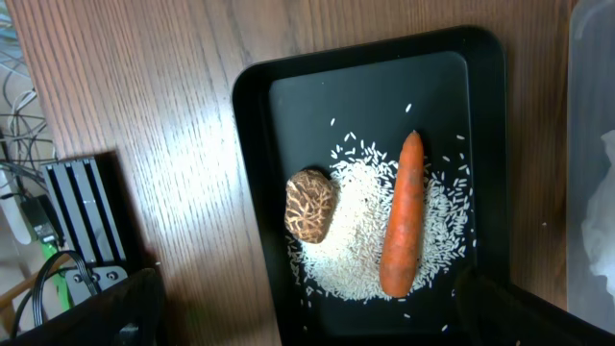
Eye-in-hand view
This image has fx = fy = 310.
- depth reading for the black tray located at x=436, y=70: 23.7 centimeters
- required jaw opening for the carrot located at x=400, y=249: 2.5 centimeters
- dist the carrot located at x=400, y=249 to the black tray located at x=436, y=70: 14.2 centimeters
- the carrot located at x=400, y=249 size along longest axis: 13.5 centimeters
